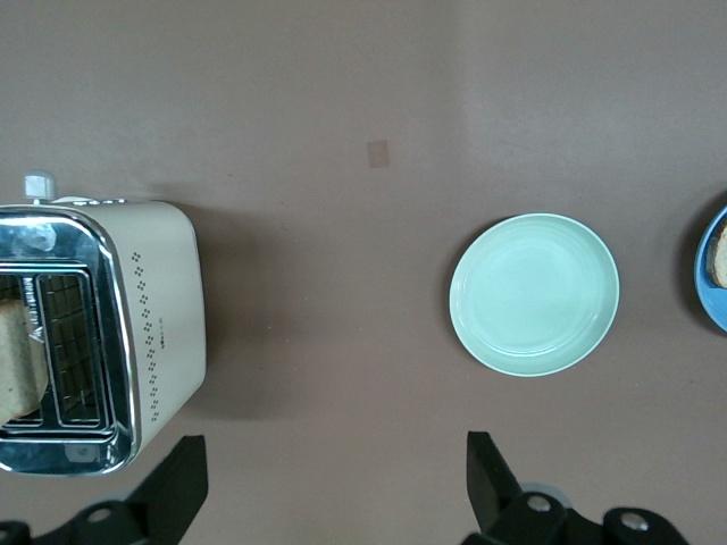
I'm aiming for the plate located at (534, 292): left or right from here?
right
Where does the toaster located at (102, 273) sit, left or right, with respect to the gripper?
left
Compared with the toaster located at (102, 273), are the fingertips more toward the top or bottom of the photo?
bottom
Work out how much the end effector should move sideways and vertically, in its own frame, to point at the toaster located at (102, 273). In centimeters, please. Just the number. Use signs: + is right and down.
-20.9, -4.8
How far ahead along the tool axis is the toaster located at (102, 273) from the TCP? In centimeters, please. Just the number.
20.1
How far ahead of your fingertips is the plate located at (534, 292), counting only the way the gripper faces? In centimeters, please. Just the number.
36.8
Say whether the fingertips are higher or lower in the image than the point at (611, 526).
higher
